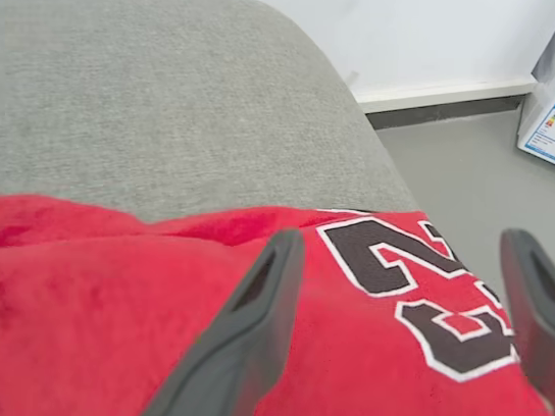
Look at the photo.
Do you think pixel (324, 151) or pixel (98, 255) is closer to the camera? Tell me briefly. Pixel (98, 255), by the look of it.
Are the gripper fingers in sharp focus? No, they look blurry.
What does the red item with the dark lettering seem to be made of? It seems to be made of soft fabric.
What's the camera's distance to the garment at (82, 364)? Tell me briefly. Maybe 6.0 inches.
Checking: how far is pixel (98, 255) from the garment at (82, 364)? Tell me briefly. Around 1.4 inches.
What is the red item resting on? It is resting on a grey, fabric-like surface with a rounded corner.
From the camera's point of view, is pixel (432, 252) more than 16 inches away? No
